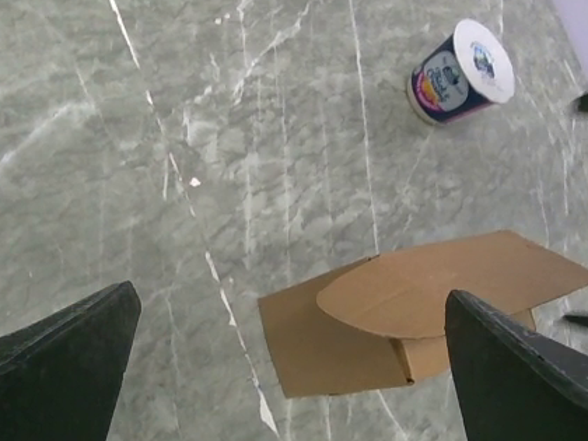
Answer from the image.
[INFO] the spot at pixel (364, 371) observed depth: 0.258 metres
[INFO] farther from camera (the spot at pixel (83, 406) vs the spot at pixel (528, 157)): the spot at pixel (528, 157)
[INFO] the spot at pixel (55, 399) distance to camera: 0.104 metres
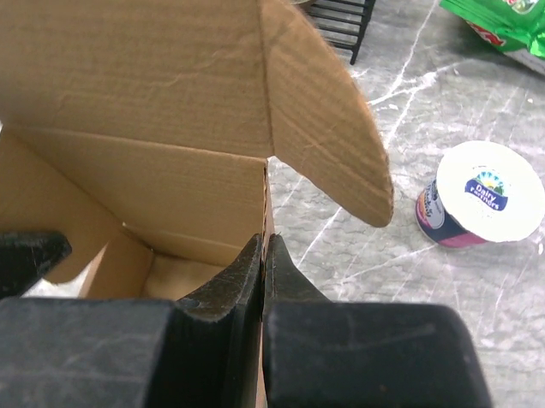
[INFO] the spot at pixel (532, 98) observed depth: 0.329 metres
[INFO] farther from camera (the spot at pixel (368, 294) vs the spot at pixel (100, 264)): the spot at pixel (368, 294)
[INFO] the spot at pixel (343, 186) distance to camera: 0.099 metres
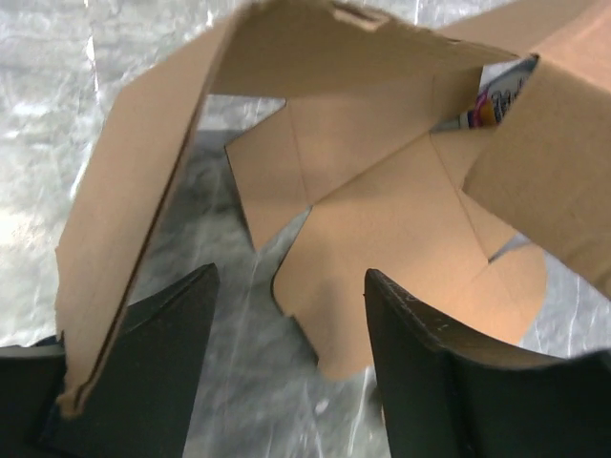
[INFO] the spot at pixel (255, 433) observed depth: 0.172 metres
[INFO] farther from camera (the spot at pixel (358, 242) vs the spot at pixel (96, 405)): the spot at pixel (358, 242)
[INFO] the spot at pixel (90, 25) distance to camera: 0.154 metres
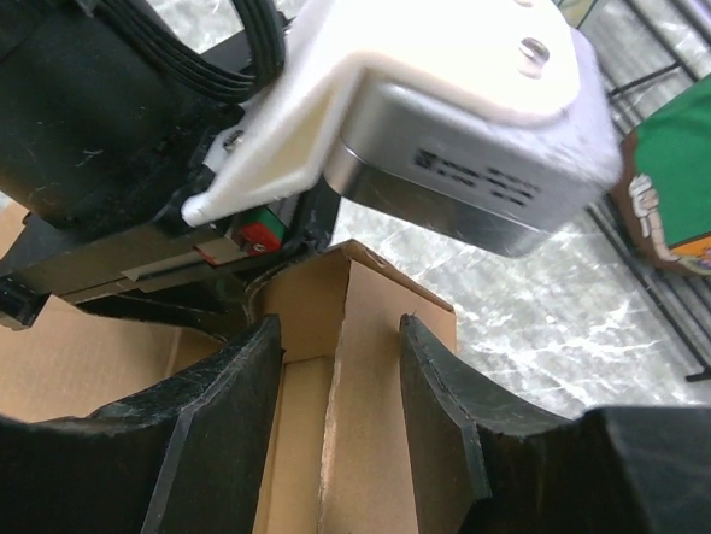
[INFO] the spot at pixel (224, 260) observed depth: 0.102 metres
[INFO] farther from camera (the spot at pixel (22, 374) vs the spot at pixel (211, 210)): the spot at pixel (22, 374)
[INFO] the spot at pixel (200, 135) distance to camera: 0.102 metres
